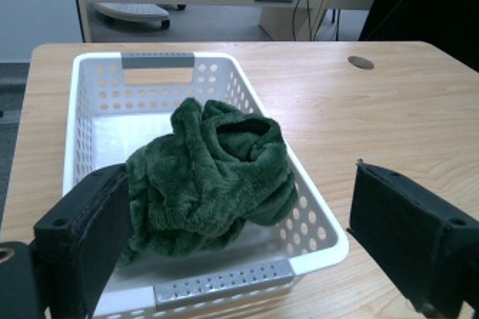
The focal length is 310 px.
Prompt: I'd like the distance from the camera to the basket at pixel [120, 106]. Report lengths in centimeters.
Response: Maybe 36.1 cm.

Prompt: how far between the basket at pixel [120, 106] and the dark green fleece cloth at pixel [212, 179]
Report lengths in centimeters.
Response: Best guess: 20.8 cm.

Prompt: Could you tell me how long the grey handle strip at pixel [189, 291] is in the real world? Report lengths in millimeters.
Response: Looks like 79 mm.

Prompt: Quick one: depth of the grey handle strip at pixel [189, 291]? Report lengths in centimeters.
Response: I'd estimate 16.5 cm.

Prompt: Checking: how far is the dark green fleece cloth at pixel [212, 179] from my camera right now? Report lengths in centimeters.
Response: About 19.9 cm from the camera.

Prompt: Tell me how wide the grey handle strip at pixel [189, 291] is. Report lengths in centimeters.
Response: Approximately 1.4 cm.

